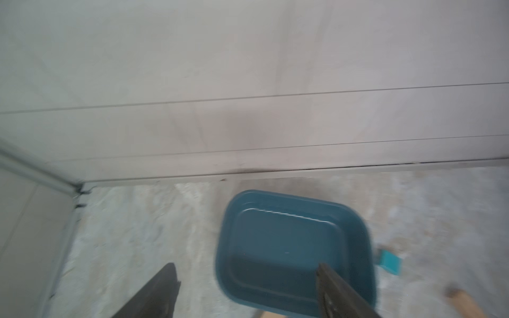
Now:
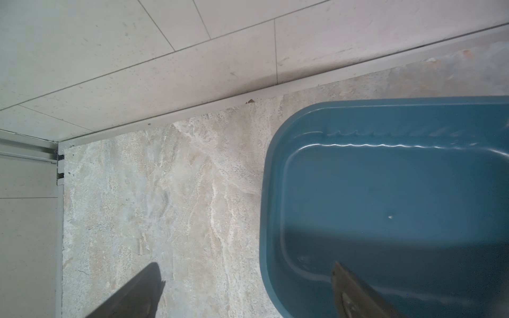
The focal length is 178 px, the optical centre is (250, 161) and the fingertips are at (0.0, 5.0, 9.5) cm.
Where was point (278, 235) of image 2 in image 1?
[227, 259]
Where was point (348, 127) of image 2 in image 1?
[269, 202]
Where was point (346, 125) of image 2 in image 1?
[268, 201]
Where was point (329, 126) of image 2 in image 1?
[260, 200]
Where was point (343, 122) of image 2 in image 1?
[266, 200]
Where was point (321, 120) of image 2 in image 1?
[256, 197]
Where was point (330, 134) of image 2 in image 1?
[261, 204]
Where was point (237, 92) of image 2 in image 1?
[217, 173]
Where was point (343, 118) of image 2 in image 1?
[265, 197]
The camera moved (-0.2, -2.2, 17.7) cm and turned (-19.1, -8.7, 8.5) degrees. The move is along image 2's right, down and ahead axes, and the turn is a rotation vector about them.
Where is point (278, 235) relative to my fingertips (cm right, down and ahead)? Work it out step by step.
Same point in image 1: (227, 259)
Lens distortion: small, but non-square pixels can throw off triangulation
Depth ≈ 19.3 cm
Right of the camera ≈ 3.0 cm
Down from the camera ≈ 7.5 cm
Offset = (right, down, depth) − fingertips = (3.0, 7.5, 19.3) − (0.0, 5.0, 9.5) = (3.0, 2.5, 9.8) cm
Between the fingers? no
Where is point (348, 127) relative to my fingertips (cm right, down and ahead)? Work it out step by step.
Same point in image 1: (269, 202)
Lens distortion: small
Corrected for the turn = (269, 202) rotated by (19.1, 8.7, -8.5) degrees = (298, 137)
Parallax in x = 298 − 348 = -50 px
Pixels from centre = 298 − 250 = 48 px
Depth = (focal length × move right − pixels from centre × move ahead) ÷ parallax = (178 × (-0.2) − 48 × 17.7) ÷ (-50) = (-35.6 − 849.6) ÷ (-50) = -885.2 ÷ (-50) = 17.7 cm
Right of the camera = (x − centre x) × depth ÷ focal length = (348 − 250) × 17.7 ÷ 178 = 9.7 cm
Down from the camera = (y − centre y) × depth ÷ focal length = (127 − 161) × 17.7 ÷ 178 = -3.4 cm
Offset = (right, down, depth) − fingertips = (9.7, -3.4, 17.7) − (0.0, 5.0, 9.5) = (9.7, -8.4, 8.2) cm
Between the fingers? no
